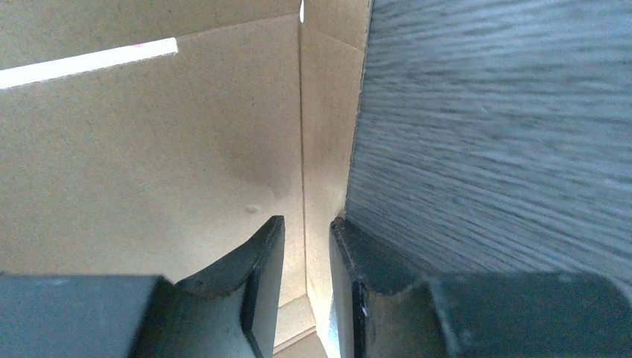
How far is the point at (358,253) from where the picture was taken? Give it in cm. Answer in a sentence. It's 9.5 cm away.
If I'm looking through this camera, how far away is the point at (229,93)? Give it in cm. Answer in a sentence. It's roughly 12.2 cm from the lens.
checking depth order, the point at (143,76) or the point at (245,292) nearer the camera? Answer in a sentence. The point at (245,292) is the nearer one.
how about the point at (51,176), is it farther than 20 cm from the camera Nope.
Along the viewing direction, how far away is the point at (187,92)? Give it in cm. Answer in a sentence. That's 11.5 cm.
